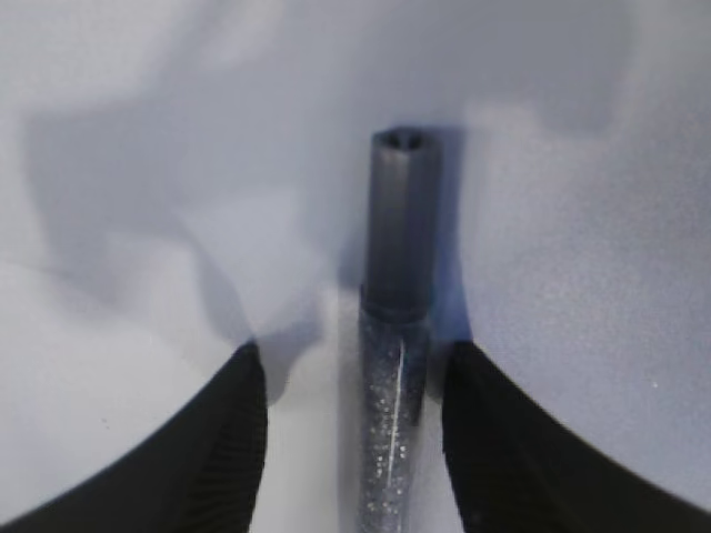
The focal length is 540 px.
Along the viewing direction, how far away is the glue stick located at [394, 368], in inches? Return JSON.
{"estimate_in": 4.2}

does the spot at [564, 512] sit closer to the lens than the spot at [372, 98] does
Return JSON.
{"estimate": true}

Depth to the spot at [340, 250], please. Measure in inches. Return JSON.
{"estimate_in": 4.2}

